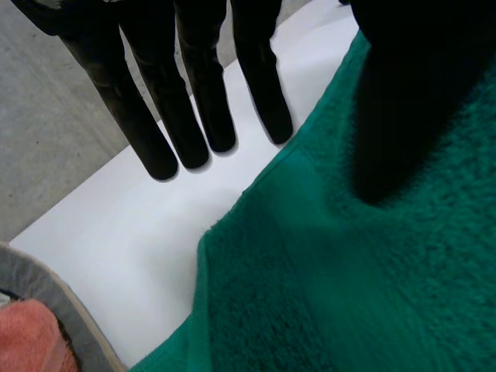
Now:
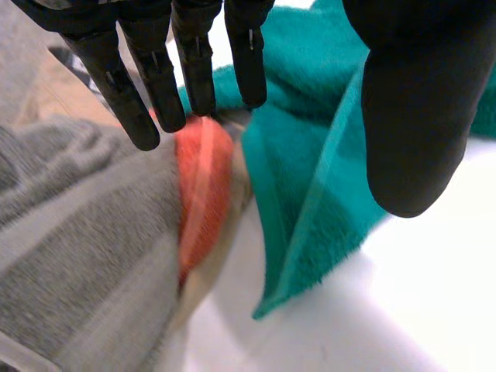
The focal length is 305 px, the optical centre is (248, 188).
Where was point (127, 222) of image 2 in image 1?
out of view
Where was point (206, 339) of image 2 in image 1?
out of view
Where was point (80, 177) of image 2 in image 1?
out of view
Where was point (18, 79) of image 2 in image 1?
out of view
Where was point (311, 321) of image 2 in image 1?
out of view
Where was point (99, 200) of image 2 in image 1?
out of view
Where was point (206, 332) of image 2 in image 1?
out of view
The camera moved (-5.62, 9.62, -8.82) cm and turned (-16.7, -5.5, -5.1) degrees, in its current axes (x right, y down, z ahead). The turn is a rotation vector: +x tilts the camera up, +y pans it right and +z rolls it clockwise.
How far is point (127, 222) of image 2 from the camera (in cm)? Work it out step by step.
Same point in image 1: out of view, so can't triangulate
Depth by eye ≈ 19.7 cm
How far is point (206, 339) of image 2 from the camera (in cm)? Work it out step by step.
Same point in image 1: out of view, so can't triangulate
Depth by eye ≈ 20.1 cm
